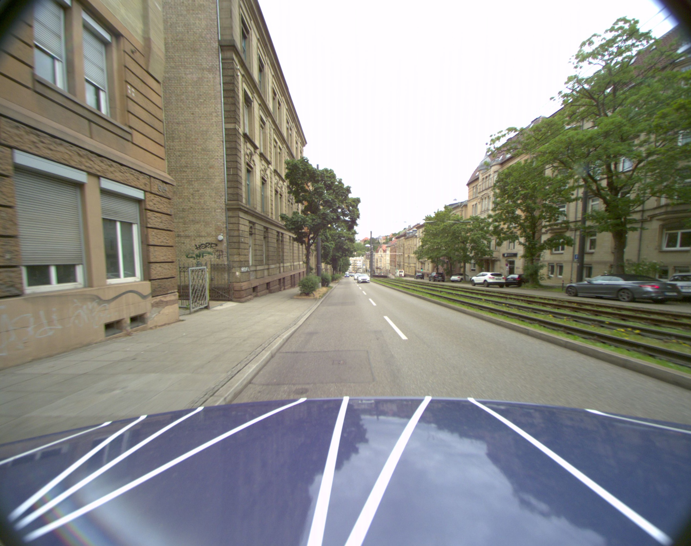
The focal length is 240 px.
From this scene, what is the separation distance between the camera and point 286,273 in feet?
67.3

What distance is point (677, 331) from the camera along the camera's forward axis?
19.6ft

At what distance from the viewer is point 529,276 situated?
23227mm

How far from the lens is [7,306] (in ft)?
12.0

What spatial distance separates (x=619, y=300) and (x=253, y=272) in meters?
19.3

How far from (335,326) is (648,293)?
14.6 meters

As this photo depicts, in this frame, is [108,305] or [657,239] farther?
[657,239]

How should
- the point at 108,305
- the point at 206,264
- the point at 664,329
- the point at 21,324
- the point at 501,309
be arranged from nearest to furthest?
the point at 21,324 → the point at 108,305 → the point at 664,329 → the point at 501,309 → the point at 206,264

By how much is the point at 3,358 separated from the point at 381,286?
2638cm

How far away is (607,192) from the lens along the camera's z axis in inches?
604

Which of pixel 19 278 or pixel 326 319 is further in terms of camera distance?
pixel 326 319

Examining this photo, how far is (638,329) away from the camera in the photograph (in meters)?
6.50

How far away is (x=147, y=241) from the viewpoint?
618 centimetres

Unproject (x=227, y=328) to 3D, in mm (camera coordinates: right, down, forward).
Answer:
(-3626, 1583, 7342)

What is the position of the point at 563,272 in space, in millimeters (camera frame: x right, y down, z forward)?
(23337, -334, 26085)

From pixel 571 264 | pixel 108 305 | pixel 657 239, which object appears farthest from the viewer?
pixel 571 264

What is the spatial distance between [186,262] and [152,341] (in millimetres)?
7348

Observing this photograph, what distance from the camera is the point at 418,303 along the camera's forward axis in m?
12.4

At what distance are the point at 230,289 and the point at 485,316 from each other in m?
11.1

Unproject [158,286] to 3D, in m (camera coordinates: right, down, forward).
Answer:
(-5.08, 0.30, 6.53)

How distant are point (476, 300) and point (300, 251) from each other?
18933mm

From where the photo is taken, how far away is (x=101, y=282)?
16.8 ft

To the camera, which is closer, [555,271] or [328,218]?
[328,218]
